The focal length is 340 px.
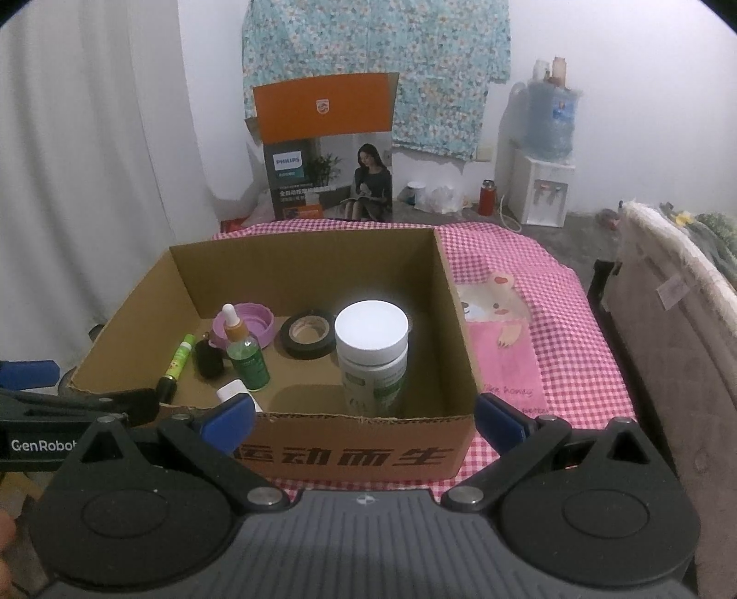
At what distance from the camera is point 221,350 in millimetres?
356

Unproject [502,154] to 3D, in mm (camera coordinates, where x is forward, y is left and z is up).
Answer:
(1542, -683, 823)

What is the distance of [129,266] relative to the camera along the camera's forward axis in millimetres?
1112

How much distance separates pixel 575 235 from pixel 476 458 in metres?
1.618

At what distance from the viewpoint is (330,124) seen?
976 millimetres

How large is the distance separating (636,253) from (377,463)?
63.5 cm

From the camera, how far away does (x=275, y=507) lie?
0.054 meters

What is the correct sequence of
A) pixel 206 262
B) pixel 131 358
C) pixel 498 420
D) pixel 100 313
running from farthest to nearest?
pixel 100 313 → pixel 206 262 → pixel 131 358 → pixel 498 420

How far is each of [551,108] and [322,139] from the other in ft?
3.388

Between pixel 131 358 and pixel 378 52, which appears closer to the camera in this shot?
pixel 131 358

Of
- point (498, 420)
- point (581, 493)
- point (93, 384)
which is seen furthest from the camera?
point (93, 384)

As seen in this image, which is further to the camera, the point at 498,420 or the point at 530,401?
the point at 530,401

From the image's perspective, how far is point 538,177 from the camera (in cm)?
138.6

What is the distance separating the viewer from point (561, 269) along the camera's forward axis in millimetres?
464

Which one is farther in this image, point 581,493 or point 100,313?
point 100,313

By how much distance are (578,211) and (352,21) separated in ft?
5.077

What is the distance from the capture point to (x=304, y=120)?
0.956 m

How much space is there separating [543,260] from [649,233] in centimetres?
25.1

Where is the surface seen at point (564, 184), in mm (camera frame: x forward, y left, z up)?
(1387, -936, 627)

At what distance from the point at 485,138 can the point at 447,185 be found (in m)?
0.330

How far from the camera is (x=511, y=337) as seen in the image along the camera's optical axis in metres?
0.366

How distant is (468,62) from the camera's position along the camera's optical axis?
126.8cm

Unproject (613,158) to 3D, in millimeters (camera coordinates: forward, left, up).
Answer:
(1390, -1331, 853)
